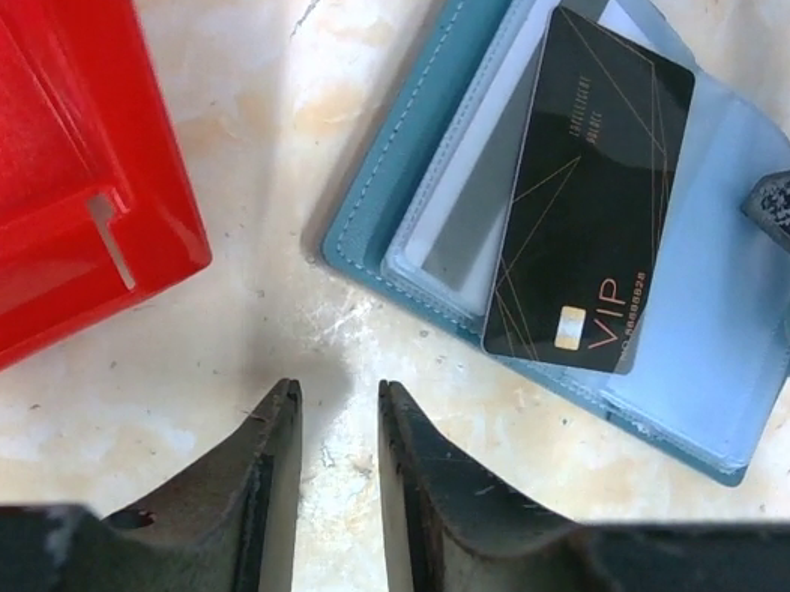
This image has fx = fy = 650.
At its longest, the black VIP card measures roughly 3 in.
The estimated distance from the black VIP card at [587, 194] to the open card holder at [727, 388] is 3 in.
